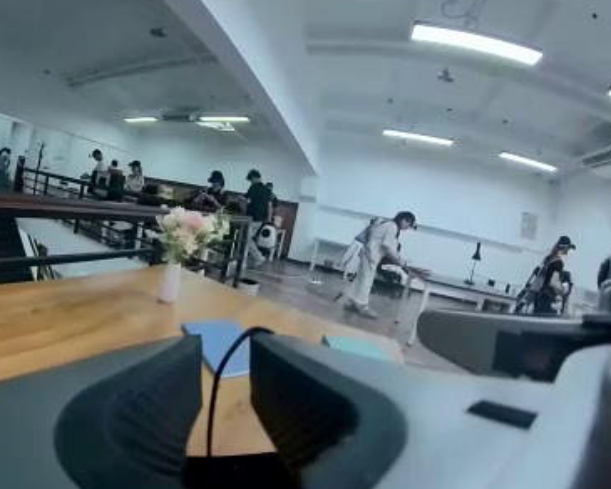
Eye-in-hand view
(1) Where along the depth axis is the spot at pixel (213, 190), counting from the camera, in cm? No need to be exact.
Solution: Somewhere near 331 cm.
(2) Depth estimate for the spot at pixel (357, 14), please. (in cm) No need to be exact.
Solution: I'd estimate 221 cm.
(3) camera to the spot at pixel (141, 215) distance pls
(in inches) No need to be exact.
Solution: The spot at pixel (141, 215) sits about 38 in away.
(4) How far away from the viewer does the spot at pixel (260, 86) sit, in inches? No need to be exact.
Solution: About 72 in from the camera.
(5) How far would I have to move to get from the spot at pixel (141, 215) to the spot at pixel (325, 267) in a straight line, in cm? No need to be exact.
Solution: 477 cm or so.
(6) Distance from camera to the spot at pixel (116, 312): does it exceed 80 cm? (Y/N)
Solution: N
